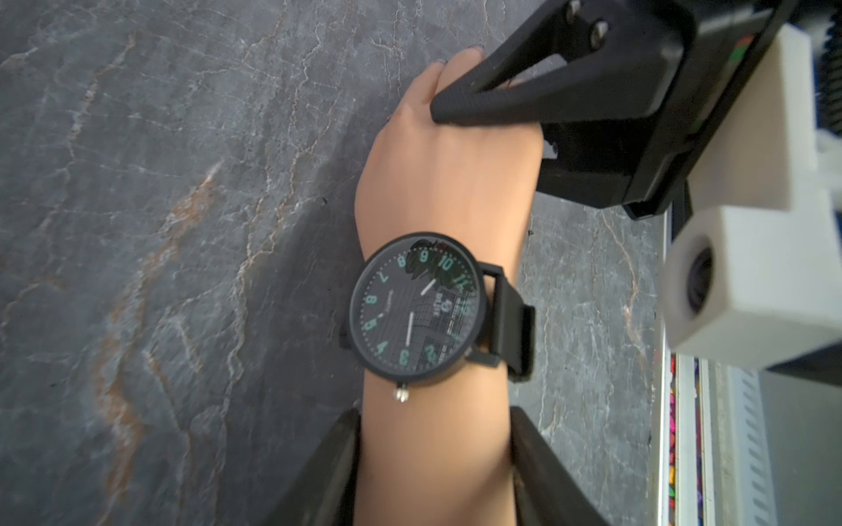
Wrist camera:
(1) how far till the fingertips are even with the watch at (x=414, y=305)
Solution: 1.2 centimeters.
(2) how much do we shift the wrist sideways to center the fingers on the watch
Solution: Left 0.3 centimeters.
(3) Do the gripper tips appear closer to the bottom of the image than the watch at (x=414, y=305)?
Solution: Yes.
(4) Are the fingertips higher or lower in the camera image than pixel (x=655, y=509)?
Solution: Higher.
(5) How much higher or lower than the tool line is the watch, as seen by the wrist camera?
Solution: Up 3.5 centimeters.
